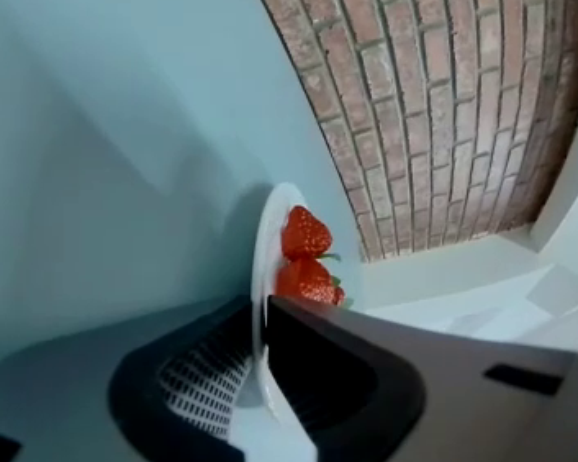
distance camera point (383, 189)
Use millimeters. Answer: Point (383, 189) sits about 651 mm away.
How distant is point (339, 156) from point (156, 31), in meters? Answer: 0.510 m
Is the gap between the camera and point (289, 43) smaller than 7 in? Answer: No.
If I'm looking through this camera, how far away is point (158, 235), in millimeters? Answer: I'd estimate 88 mm.
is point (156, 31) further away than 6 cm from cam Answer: Yes.
